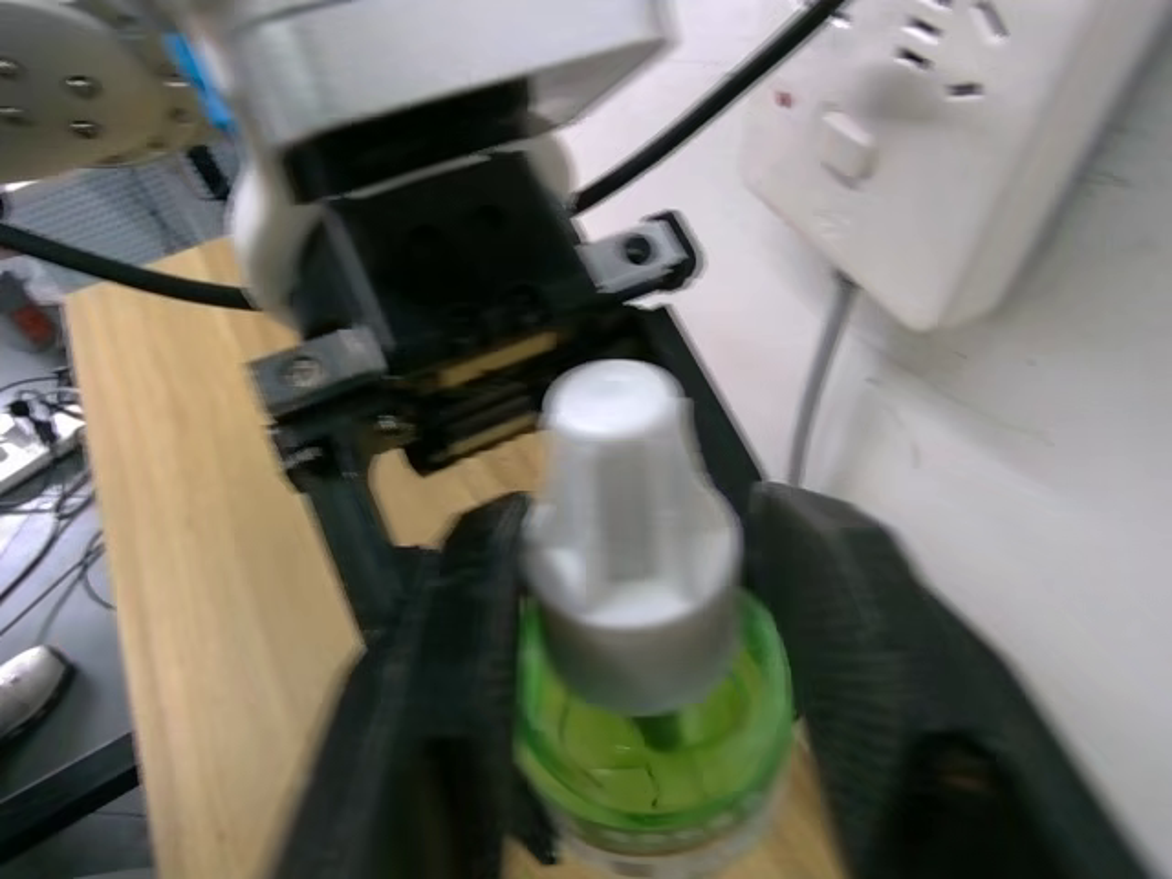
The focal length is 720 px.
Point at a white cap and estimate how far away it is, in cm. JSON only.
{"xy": [632, 539], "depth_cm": 8.1}
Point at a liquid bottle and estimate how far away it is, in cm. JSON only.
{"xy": [656, 704], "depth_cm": 8.9}
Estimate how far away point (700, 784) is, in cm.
9.6
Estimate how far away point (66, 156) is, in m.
0.197
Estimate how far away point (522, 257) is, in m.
0.120
